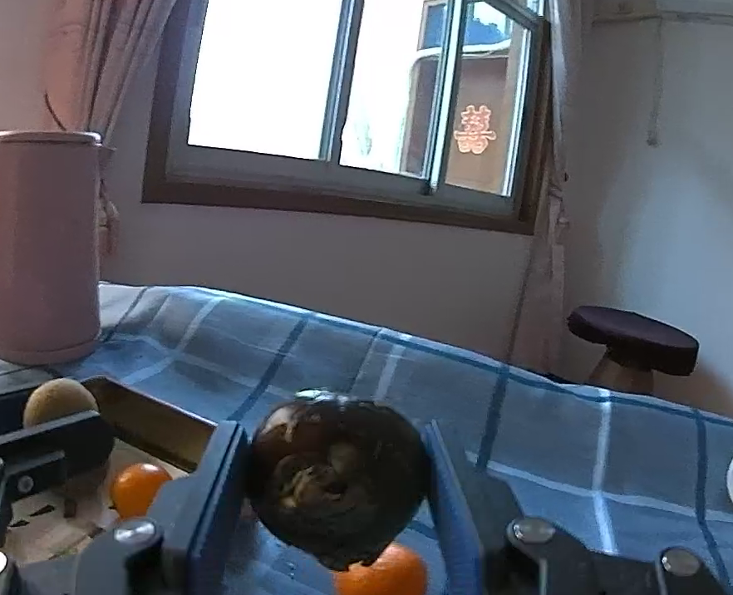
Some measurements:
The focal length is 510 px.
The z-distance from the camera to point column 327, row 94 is 5.1ft.
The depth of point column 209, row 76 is 4.2ft.
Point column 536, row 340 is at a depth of 8.1ft.
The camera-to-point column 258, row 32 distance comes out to 4.4ft.
